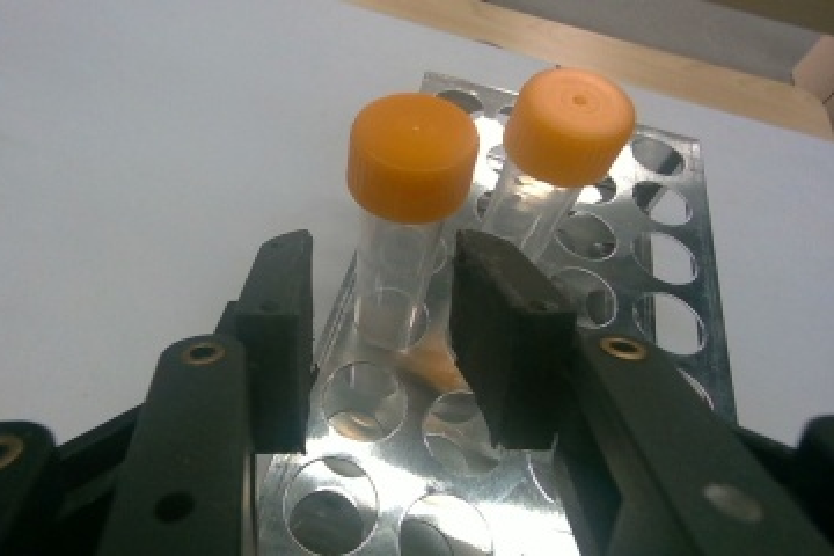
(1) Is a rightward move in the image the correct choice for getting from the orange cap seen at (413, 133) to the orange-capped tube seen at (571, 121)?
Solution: Yes.
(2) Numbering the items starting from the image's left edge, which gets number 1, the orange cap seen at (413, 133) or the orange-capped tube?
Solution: The orange cap.
